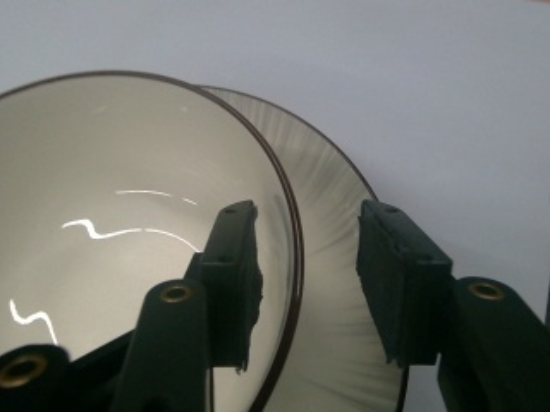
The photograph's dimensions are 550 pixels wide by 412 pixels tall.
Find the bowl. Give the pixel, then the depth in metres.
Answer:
(83, 232), 0.165 metres

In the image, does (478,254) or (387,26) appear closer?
(478,254)

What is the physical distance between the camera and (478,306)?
0.064m

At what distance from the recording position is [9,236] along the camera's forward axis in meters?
0.150

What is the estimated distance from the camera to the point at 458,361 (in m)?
0.065

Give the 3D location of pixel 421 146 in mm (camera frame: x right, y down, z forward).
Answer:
(70, -28, 178)

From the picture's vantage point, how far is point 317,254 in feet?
0.447

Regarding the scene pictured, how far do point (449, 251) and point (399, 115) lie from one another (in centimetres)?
7.2

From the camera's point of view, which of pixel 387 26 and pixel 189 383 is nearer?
pixel 189 383

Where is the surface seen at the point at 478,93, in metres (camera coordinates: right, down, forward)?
(0.103, -0.057, 0.189)

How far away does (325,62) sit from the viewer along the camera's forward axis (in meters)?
0.204

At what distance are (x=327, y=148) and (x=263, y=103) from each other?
1.29 inches

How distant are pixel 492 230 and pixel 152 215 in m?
0.148

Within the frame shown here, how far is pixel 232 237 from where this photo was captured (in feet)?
0.270

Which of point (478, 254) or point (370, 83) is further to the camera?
point (370, 83)

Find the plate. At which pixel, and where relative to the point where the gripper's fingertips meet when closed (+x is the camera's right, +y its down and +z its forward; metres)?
(332, 249), offset (0.012, 0.009, 0.022)

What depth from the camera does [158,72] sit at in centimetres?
21.0

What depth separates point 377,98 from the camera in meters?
0.192

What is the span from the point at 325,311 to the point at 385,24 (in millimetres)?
171
